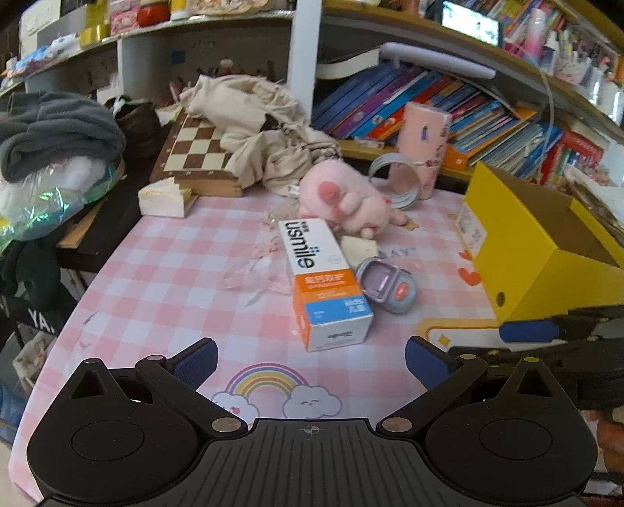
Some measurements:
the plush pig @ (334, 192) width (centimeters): 7
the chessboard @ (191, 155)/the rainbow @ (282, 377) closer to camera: rainbow
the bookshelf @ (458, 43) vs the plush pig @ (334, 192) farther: bookshelf
